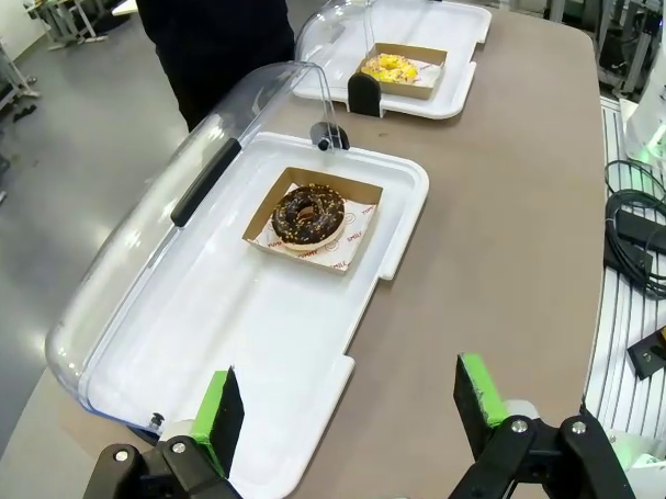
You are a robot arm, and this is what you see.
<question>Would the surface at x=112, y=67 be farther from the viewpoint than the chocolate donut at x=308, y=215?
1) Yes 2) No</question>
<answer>1) Yes</answer>
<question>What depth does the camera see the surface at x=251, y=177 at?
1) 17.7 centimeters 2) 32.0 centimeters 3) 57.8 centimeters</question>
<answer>3) 57.8 centimeters</answer>
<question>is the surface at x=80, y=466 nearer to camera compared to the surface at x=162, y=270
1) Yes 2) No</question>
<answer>2) No</answer>
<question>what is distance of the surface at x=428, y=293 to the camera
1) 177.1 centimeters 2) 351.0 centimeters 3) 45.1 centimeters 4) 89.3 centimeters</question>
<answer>3) 45.1 centimeters</answer>
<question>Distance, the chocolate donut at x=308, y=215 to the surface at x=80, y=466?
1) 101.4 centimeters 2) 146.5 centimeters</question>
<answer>2) 146.5 centimeters</answer>
